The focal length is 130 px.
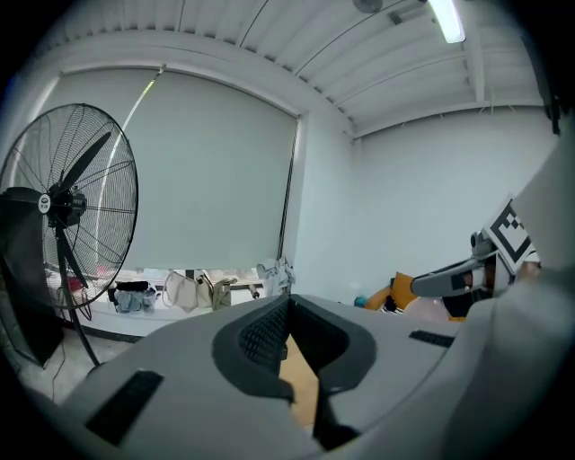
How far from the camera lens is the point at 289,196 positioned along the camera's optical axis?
1.50m

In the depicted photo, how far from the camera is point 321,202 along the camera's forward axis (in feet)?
4.88

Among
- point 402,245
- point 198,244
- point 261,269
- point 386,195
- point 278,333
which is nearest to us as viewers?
point 278,333

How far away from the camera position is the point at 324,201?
4.991 ft

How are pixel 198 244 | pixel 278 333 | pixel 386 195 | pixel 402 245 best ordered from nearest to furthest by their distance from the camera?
pixel 278 333 → pixel 198 244 → pixel 402 245 → pixel 386 195

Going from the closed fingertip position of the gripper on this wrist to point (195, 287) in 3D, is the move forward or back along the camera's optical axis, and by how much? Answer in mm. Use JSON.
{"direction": "forward", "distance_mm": 713}

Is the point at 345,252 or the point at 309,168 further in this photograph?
the point at 345,252

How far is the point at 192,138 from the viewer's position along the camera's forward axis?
2.979 ft

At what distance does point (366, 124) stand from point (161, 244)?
289.4 cm

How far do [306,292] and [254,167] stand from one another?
1.46m

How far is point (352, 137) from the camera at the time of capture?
1.82 m

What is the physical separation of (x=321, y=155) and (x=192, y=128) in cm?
135.9

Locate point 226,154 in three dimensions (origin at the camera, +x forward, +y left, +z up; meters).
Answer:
(1.102, 0.556, 0.700)

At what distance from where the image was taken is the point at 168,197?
86.7 cm

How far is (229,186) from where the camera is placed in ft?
3.79

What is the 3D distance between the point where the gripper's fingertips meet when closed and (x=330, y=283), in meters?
1.80

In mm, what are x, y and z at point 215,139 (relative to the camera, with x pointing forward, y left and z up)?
(1020, 654, 822)

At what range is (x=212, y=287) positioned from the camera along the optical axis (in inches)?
38.95

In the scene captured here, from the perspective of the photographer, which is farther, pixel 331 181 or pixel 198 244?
pixel 331 181

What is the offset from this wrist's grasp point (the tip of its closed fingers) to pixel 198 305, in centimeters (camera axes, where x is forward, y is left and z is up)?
(74.1, 68.6, -52.2)

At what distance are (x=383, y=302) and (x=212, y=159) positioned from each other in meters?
2.07

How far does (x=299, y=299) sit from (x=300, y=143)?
1719 mm

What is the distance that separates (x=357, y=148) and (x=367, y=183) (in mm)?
638

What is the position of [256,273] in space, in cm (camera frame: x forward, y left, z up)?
(150.0, 35.1, -50.4)

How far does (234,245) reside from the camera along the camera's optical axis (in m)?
1.23

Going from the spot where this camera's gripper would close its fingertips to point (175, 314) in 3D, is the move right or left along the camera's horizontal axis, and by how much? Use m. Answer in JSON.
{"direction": "left", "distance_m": 0.835}

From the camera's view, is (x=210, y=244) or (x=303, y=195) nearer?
(x=210, y=244)
